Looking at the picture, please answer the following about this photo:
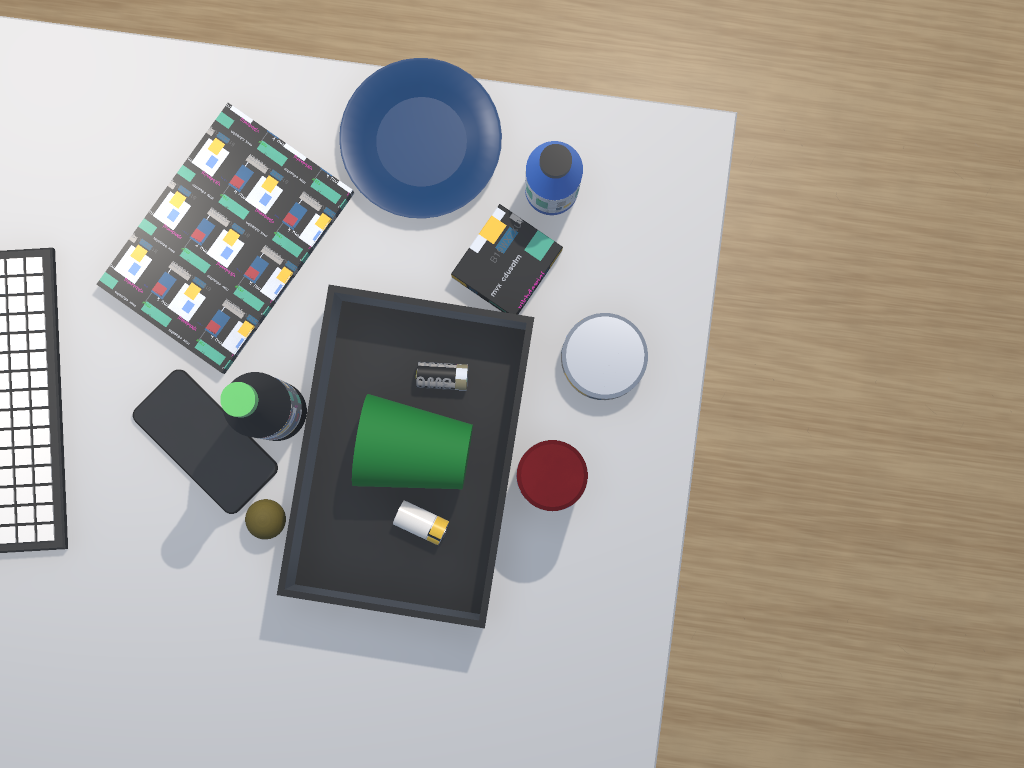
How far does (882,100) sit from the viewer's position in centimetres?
222.6

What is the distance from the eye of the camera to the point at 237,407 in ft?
4.461

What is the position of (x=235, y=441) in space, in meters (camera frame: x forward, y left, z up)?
(1.581, 0.275, -0.057)

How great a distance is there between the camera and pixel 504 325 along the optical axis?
1.582 m

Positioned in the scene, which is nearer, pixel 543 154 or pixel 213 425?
pixel 543 154

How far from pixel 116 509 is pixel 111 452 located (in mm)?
57

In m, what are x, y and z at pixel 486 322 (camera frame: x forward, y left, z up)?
(1.580, 0.025, 0.061)

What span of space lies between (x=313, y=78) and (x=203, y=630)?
0.566 m

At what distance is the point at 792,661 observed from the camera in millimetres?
2178

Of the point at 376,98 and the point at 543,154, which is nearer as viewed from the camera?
the point at 543,154

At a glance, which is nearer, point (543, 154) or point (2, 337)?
point (543, 154)

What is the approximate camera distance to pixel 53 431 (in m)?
1.575

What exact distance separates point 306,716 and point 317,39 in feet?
3.437

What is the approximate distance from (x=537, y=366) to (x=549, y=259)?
10.9cm

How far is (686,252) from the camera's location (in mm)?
1602

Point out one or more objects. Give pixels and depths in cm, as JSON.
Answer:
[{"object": "bottle", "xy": [553, 177], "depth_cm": 146.8}, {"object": "can", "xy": [604, 356], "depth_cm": 156.0}]

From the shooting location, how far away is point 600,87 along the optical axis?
2226mm

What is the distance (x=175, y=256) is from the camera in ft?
5.186
